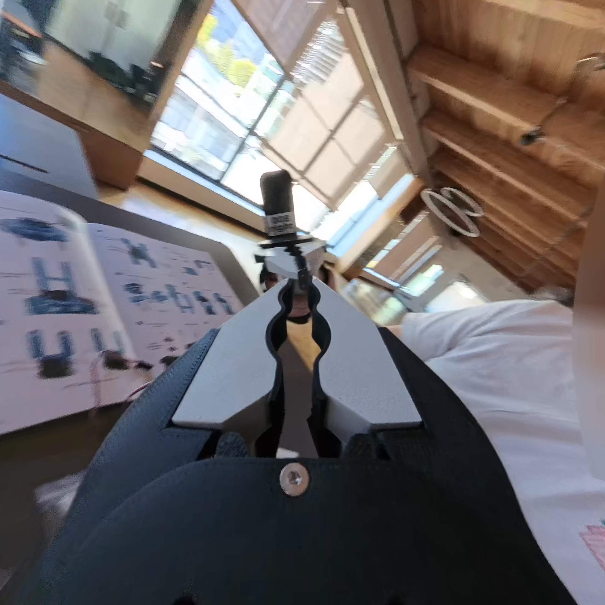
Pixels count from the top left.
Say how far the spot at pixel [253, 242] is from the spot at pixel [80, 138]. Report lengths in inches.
86.6 inches.
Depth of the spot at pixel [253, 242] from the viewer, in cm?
395.4 centimetres.
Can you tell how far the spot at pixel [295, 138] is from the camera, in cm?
380.3 centimetres.
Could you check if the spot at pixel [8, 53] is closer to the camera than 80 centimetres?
No.
